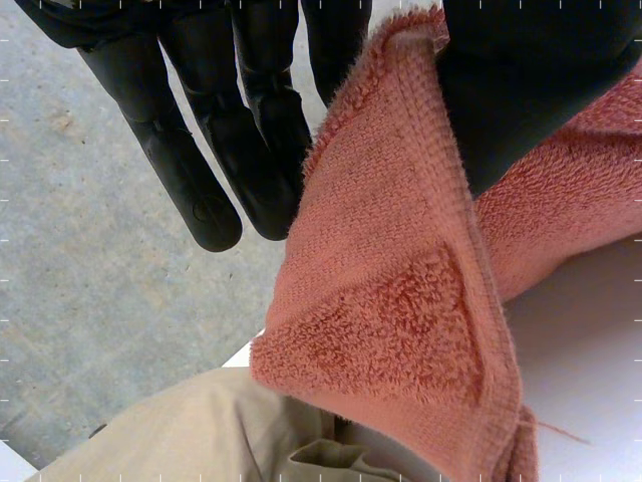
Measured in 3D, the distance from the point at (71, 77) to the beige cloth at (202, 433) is 50.9 cm.
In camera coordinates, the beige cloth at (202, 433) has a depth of 23.1 cm.
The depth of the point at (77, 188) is 52.6 cm.
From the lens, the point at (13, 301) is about 50.8 cm away.
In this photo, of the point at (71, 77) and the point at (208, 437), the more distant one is the point at (71, 77).
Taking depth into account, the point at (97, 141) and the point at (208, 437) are 46.2 cm apart.
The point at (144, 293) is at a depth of 56.4 cm.
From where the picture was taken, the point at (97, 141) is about 53.2 cm away.
